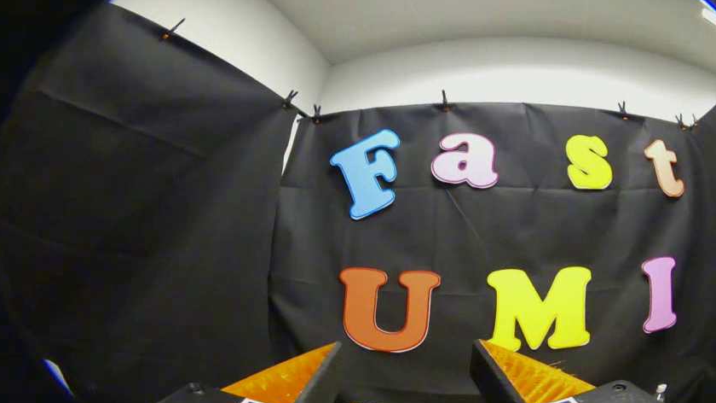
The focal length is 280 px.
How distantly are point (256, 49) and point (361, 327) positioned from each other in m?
1.739

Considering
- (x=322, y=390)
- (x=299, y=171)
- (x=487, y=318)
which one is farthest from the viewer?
(x=299, y=171)

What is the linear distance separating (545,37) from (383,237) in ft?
6.466

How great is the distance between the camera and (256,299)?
2.562ft

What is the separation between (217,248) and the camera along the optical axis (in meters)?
0.733

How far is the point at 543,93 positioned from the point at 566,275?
114.7cm

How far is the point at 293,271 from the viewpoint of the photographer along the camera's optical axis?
83.9 centimetres

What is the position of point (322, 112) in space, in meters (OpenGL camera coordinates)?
(-0.167, 0.438, -1.129)

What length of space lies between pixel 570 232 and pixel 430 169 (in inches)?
19.06

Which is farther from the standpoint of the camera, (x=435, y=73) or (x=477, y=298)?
(x=435, y=73)

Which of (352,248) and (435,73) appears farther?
(435,73)

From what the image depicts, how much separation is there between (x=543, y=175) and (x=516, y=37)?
154.3 centimetres

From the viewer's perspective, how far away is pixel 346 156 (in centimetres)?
95.9

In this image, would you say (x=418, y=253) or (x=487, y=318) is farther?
(x=418, y=253)

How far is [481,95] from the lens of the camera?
49.27 inches

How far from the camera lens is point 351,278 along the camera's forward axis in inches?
30.44

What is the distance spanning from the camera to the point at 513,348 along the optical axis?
21.10 inches

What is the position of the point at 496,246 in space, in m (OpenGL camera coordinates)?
(0.375, -0.136, -0.664)

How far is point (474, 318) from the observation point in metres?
0.610

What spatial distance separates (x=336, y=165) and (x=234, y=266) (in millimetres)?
513

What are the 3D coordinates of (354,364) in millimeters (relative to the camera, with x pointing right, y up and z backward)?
(-36, -524, -658)

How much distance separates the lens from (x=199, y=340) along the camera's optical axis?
59.7 centimetres

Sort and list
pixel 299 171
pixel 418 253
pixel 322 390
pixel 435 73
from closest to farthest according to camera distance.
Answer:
pixel 322 390, pixel 418 253, pixel 299 171, pixel 435 73
